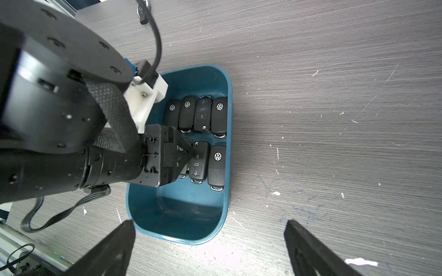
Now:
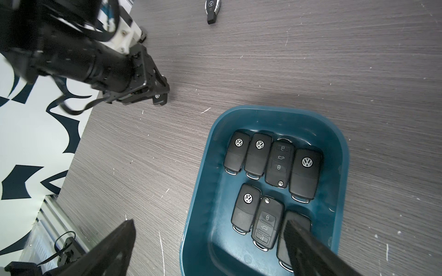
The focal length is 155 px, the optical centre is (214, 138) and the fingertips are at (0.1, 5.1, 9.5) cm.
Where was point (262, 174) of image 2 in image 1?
[192, 126]
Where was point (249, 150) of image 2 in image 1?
[180, 111]
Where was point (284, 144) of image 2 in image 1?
[204, 99]
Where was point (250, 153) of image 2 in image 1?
[181, 113]
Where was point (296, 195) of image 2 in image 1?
[216, 133]
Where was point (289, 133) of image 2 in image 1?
[207, 92]
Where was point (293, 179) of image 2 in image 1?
[213, 121]
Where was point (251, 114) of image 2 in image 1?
[177, 80]
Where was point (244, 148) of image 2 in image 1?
[177, 110]
